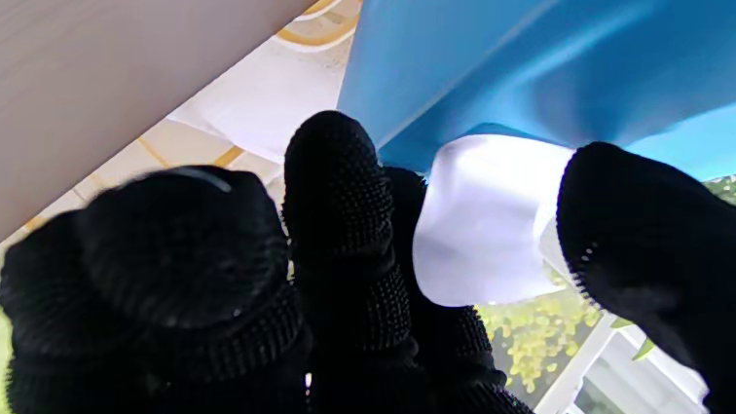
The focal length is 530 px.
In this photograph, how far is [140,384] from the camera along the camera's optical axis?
0.063m

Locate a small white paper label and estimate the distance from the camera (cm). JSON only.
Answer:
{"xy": [483, 218], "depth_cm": 11.7}

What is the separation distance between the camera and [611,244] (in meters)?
0.074

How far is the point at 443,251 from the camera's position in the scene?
4.62 inches

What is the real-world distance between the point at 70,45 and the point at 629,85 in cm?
29.0

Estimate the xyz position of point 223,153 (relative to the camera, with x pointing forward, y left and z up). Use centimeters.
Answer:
(49.8, 13.7, 5.1)

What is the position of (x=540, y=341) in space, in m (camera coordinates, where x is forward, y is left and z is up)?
(0.494, -0.156, -0.121)

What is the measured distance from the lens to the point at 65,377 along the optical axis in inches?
2.43

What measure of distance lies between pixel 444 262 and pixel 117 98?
0.353 meters

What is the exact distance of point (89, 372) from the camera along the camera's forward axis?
0.200 ft

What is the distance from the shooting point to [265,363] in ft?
0.214

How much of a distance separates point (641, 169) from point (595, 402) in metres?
0.476

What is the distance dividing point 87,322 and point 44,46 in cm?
26.9

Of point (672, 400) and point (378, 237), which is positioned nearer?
point (378, 237)

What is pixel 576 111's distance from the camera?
107 mm

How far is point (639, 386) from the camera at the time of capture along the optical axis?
0.500 meters

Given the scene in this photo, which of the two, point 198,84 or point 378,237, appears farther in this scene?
point 198,84
